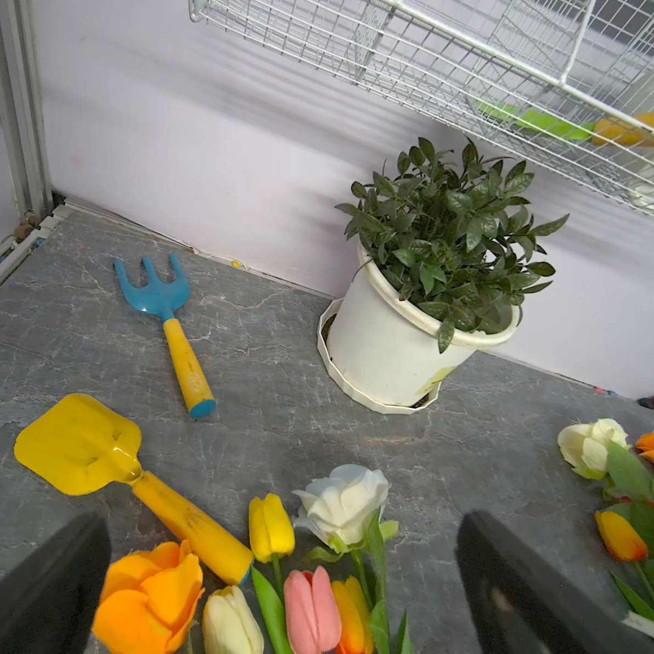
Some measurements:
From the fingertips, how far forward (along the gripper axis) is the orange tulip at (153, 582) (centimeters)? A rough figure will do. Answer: 6 centimeters
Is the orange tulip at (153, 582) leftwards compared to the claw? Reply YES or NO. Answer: YES
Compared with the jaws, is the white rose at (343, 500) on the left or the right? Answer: right
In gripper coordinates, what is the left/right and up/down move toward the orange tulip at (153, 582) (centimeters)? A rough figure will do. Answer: left: 7 centimeters / down: 13 centimeters
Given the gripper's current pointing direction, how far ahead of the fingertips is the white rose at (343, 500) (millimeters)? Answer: 125 millimeters
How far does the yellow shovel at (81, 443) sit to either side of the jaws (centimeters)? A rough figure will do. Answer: left: 15 centimeters
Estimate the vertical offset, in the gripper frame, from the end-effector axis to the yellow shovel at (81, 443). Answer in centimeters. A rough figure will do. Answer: down: 12 centimeters
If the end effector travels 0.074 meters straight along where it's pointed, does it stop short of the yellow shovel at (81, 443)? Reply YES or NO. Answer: YES
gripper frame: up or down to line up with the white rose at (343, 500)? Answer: down
